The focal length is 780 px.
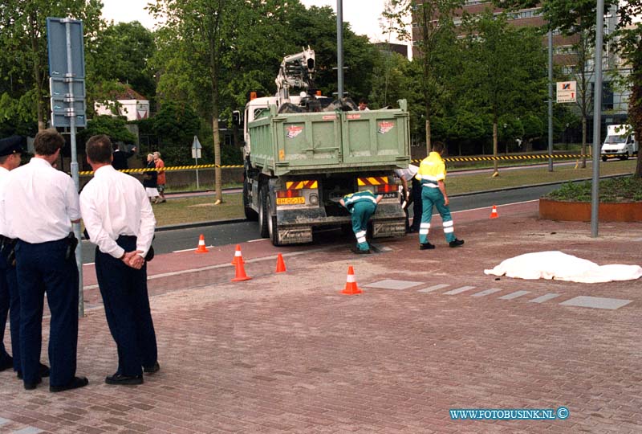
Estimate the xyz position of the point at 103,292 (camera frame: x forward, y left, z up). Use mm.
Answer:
(6270, 1747, -604)

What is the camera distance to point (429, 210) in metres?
13.8

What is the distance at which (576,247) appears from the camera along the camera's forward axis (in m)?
13.4

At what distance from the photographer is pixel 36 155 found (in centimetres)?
642

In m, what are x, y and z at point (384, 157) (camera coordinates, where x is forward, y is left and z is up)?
(14.52, -1.19, 1.11)

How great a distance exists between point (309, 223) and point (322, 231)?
133 inches

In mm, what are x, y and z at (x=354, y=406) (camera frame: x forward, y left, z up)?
(5578, -238, -1353)

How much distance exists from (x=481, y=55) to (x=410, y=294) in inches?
1061

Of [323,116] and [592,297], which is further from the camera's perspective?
[323,116]

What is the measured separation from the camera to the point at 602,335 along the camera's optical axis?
7.39 metres

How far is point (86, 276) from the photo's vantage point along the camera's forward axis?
13.0m

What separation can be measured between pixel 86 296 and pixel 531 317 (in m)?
6.14

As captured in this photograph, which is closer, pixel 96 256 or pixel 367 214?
pixel 96 256

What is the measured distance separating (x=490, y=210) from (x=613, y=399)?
1681 centimetres

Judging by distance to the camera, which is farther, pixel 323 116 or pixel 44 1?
pixel 44 1

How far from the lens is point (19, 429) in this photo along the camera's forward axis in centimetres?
532

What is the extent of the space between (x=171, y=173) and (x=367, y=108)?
23.0m

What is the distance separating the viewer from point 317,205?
1468 cm

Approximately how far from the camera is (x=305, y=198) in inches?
576

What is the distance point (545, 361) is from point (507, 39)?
30.3m

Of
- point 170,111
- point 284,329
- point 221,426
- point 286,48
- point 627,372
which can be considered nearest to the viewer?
point 221,426

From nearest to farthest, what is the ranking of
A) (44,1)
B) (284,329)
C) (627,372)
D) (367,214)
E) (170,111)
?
(627,372)
(284,329)
(367,214)
(44,1)
(170,111)

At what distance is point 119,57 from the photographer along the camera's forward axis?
2967 cm
